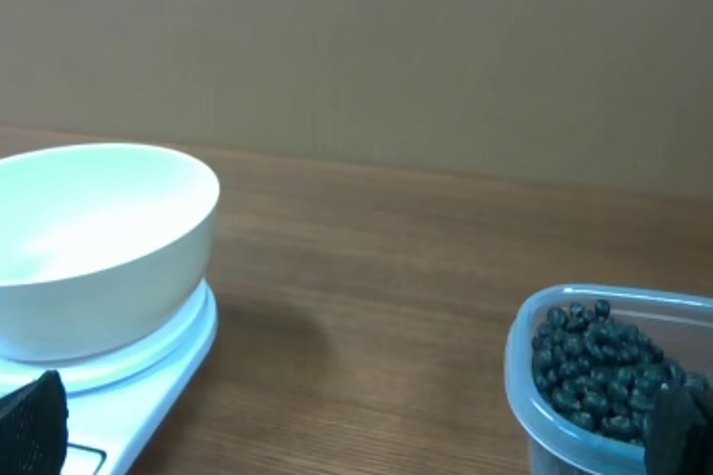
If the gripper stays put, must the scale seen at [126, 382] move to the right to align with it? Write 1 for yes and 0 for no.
1
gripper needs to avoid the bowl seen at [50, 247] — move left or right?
right
